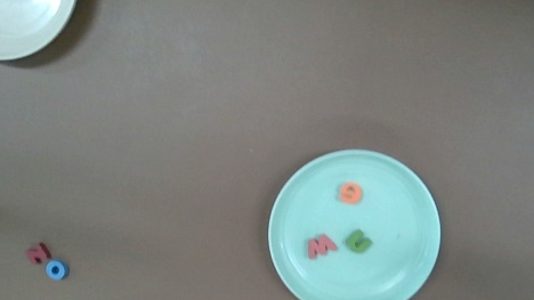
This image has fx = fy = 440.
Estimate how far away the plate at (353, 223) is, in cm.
50.9
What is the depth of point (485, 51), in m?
0.492
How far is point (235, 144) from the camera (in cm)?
53.0
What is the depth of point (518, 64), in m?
0.492
